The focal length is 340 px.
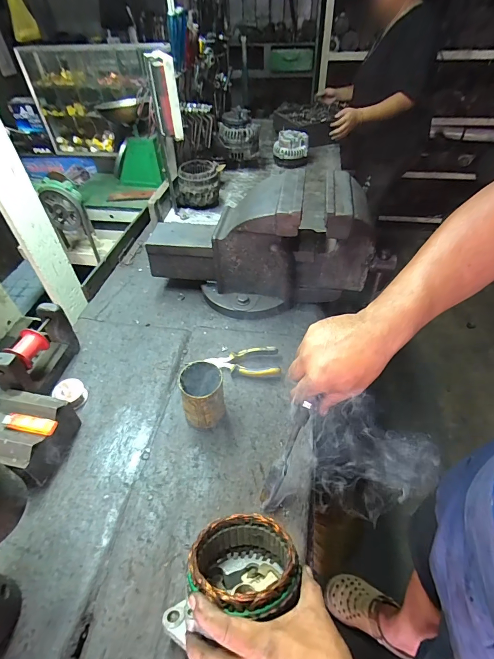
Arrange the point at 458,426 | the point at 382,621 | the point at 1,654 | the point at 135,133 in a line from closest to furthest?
the point at 1,654
the point at 382,621
the point at 135,133
the point at 458,426

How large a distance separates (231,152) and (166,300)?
2.537ft

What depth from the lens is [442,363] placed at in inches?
70.48

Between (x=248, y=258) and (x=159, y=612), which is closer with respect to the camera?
(x=159, y=612)

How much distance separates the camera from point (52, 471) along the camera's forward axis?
1.847 ft

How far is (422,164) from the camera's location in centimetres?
237.9

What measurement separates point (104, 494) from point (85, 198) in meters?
1.26

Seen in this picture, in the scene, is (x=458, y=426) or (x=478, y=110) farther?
(x=478, y=110)

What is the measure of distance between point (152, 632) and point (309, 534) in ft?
0.80

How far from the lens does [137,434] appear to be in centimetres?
61.9

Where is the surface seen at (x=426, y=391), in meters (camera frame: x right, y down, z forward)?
(0.896, 0.310, 1.688)

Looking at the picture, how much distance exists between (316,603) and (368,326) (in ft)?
1.00

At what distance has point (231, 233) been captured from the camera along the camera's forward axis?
2.346ft

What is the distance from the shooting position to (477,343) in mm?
1854

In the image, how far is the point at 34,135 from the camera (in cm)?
155.5

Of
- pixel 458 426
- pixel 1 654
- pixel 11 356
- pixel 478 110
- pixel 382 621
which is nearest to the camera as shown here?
pixel 1 654

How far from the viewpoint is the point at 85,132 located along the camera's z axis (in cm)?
161.8

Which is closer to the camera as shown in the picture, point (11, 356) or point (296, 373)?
point (296, 373)

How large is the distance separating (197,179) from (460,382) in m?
1.58

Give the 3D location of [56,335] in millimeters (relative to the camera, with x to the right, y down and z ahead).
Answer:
(-389, 13, 690)

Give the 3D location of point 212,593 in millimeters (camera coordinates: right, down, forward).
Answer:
(-36, 276, 353)

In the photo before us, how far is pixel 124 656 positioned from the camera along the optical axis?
42.0 centimetres

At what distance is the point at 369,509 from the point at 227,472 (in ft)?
1.04
